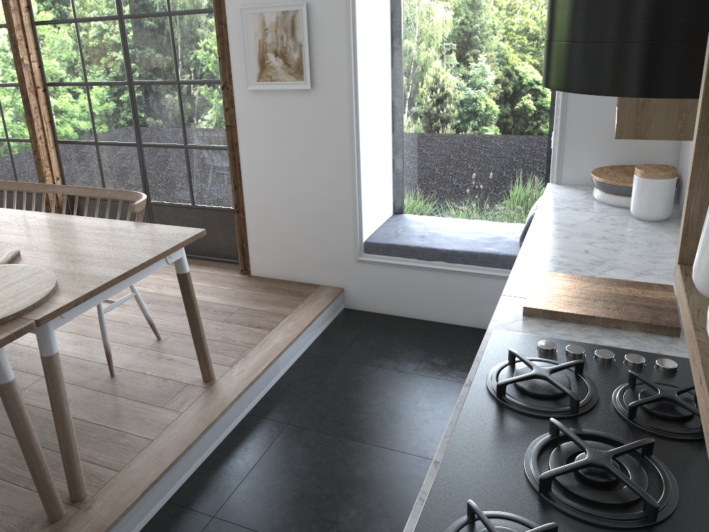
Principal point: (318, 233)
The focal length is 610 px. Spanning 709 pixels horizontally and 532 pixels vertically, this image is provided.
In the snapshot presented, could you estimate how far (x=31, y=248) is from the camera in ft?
8.59

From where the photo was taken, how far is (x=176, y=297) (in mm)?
3876

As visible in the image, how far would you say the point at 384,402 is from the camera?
2924 millimetres

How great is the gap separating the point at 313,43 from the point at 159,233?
4.80ft

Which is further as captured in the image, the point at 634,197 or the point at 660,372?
the point at 634,197

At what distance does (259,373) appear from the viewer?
9.75 feet

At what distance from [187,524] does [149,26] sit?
3.09 m

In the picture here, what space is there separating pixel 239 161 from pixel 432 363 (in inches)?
68.2

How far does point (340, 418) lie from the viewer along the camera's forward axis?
2831mm

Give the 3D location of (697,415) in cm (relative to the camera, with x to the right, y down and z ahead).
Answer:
(80, 38, 129)

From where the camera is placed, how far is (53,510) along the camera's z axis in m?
2.12

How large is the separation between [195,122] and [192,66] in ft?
1.20

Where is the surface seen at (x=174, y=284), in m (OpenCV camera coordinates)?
(-0.96, 0.34, 4.08)

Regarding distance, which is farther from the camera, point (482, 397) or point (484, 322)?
point (484, 322)

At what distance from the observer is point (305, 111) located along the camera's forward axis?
3.60 metres

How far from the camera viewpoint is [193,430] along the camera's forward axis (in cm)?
258

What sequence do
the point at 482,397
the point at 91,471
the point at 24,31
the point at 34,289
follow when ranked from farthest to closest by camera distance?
the point at 24,31 → the point at 91,471 → the point at 34,289 → the point at 482,397

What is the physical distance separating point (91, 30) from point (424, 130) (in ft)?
7.87

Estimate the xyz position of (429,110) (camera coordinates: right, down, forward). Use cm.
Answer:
(70, -78, 389)

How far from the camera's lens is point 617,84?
0.82 m

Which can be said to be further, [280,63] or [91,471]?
[280,63]

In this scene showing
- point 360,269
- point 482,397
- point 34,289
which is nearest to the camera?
point 482,397

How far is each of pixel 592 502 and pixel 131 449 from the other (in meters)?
1.91
